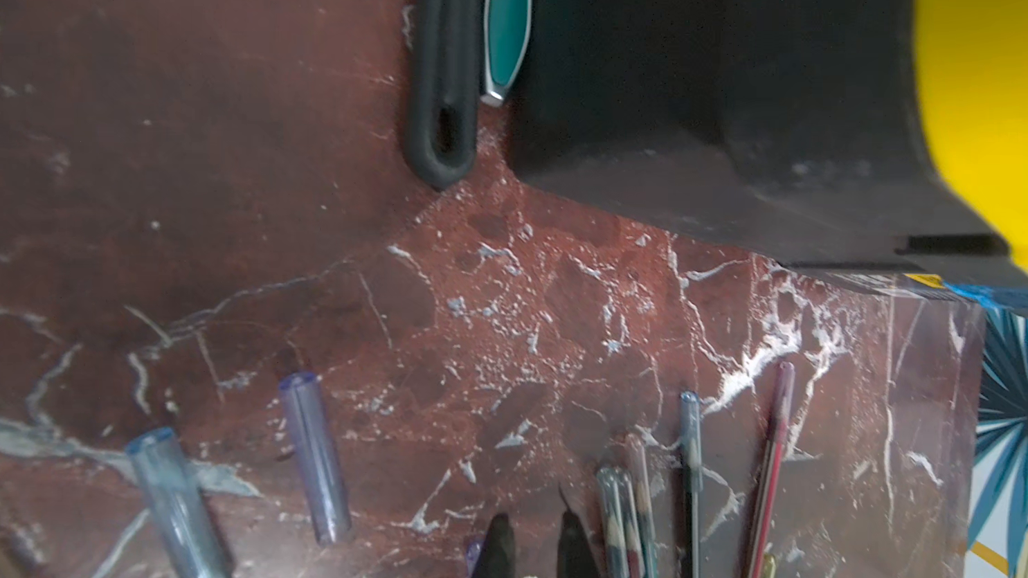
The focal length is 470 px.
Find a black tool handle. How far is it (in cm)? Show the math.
Pixel: (445, 34)
Opposite edges: (413, 19), (480, 23)
Span in pixels = sqrt((480 - 413)^2 + (23 - 19)^2) = 67 px
Physical span: about 2.2 cm
Distance from the camera = focal length * physical span / span in pixels = 470 * 2.2 / 67 = 15.4 cm
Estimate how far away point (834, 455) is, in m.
0.350
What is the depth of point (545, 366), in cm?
19.1
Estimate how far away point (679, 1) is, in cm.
11.1
